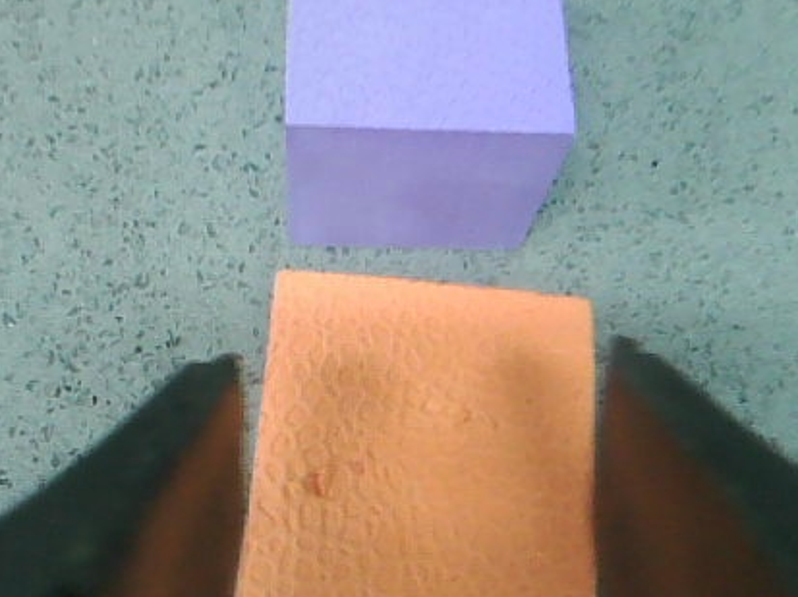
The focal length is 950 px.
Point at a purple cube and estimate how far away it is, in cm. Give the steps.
Position in the image: (427, 82)
Edges: (286, 69), (568, 76)
Apparent size = √((568 − 286)² + (76 − 69)²) = 282 px
True size ≈ 5.9 cm
Depth = focal length × true size ÷ apparent size = 950 × 5.9 ÷ 282 = 19.9 cm
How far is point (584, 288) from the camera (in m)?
0.24
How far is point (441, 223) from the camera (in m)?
0.23
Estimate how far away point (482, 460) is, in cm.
16.1
